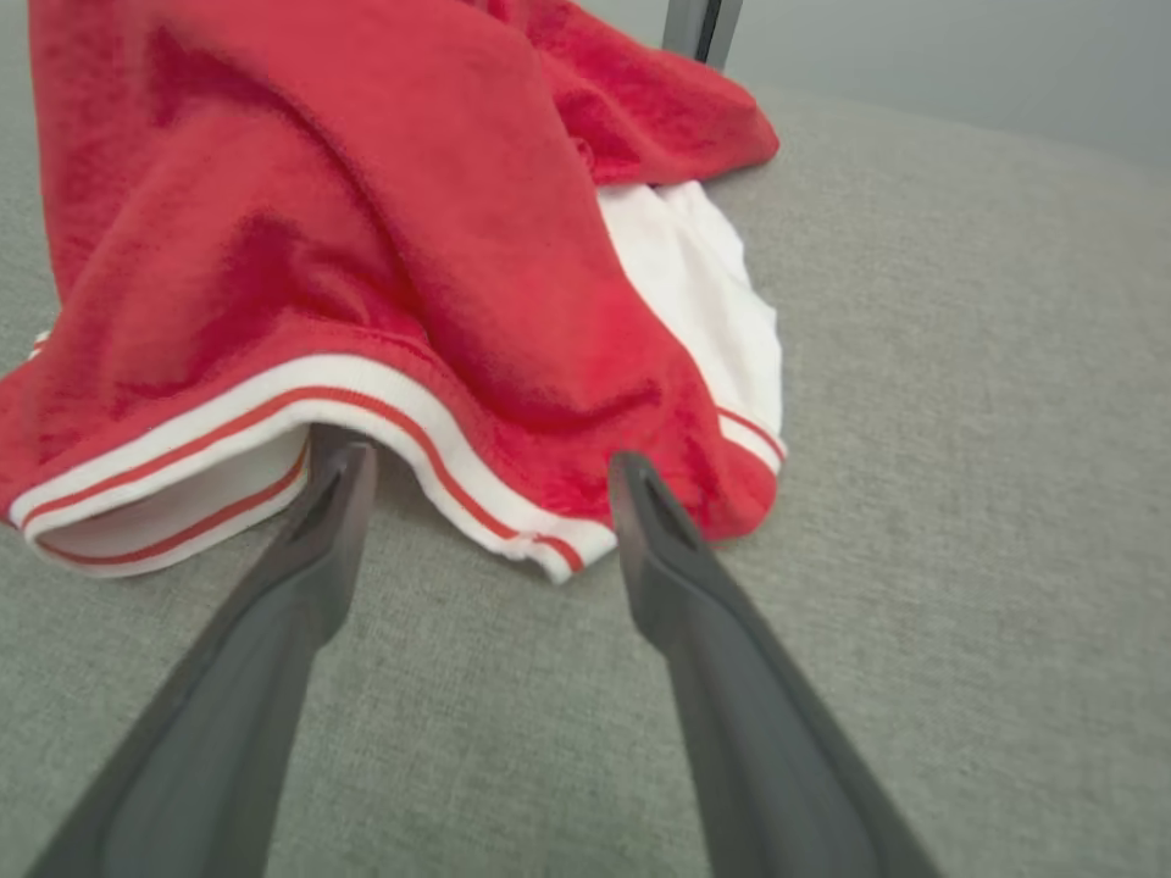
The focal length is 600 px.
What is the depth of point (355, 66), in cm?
10.8
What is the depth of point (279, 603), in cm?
7.6
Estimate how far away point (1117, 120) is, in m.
0.47
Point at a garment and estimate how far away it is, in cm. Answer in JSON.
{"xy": [337, 233], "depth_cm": 11.3}
